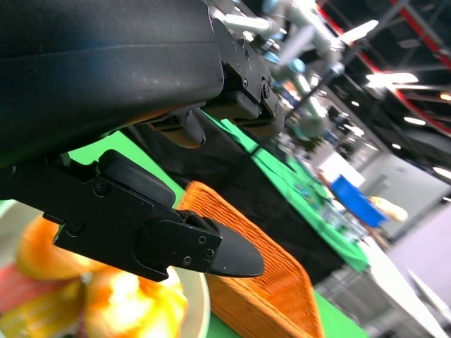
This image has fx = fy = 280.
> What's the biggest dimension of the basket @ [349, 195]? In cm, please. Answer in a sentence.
The real-world length of the basket @ [349, 195] comes to approximately 23.4 centimetres.
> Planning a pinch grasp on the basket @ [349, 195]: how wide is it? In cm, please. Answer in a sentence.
The true width of the basket @ [349, 195] is 7.3 centimetres.
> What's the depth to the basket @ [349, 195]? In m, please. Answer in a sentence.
The camera is separated from the basket @ [349, 195] by 1.092 metres.
